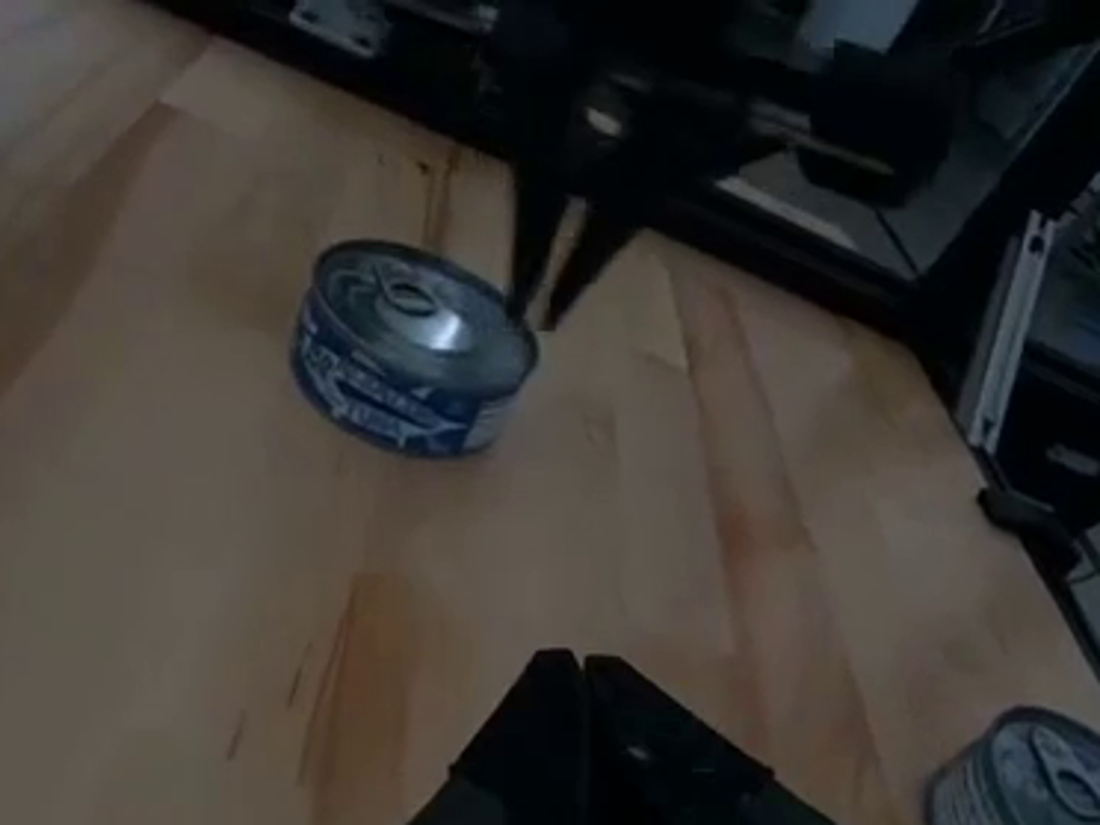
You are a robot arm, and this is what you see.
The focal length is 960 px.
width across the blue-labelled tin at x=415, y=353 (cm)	7.8
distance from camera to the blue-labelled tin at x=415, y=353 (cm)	31.4
